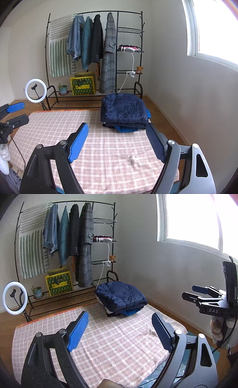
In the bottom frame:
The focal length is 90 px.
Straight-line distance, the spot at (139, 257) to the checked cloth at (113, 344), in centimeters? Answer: 114.4
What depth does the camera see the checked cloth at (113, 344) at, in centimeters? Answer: 40.9
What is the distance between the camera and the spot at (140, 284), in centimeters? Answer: 134.8
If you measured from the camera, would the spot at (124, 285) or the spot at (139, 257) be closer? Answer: spot at (124, 285)
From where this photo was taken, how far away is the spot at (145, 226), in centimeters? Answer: 96.2
